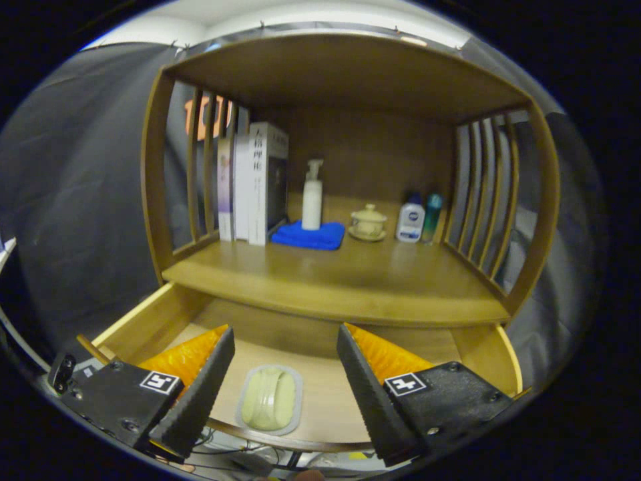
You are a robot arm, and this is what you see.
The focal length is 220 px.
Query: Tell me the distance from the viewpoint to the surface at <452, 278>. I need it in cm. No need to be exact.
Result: 31 centimeters.
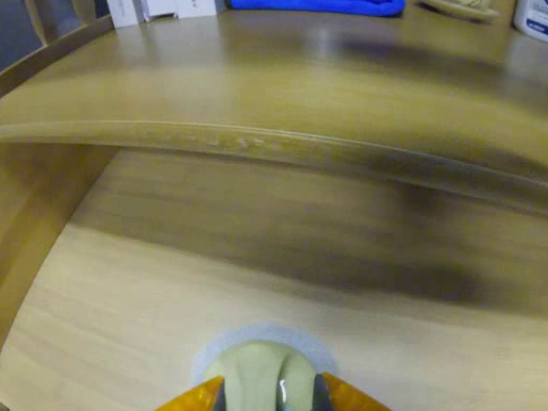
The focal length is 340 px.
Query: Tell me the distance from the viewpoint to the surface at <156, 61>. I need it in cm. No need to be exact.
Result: 16 centimeters.
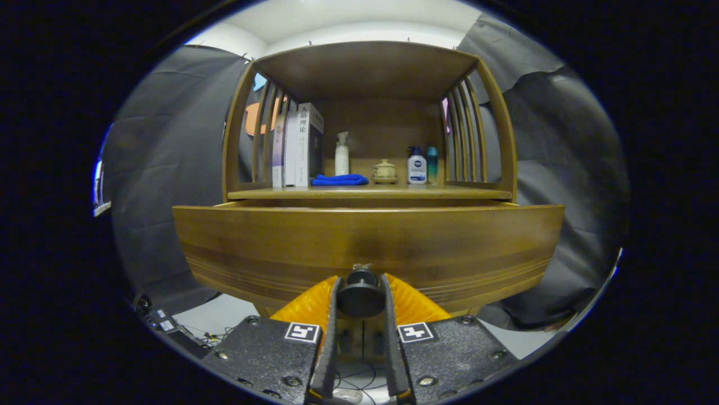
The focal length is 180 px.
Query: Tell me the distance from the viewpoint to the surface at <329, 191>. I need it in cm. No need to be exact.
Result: 26 centimeters.
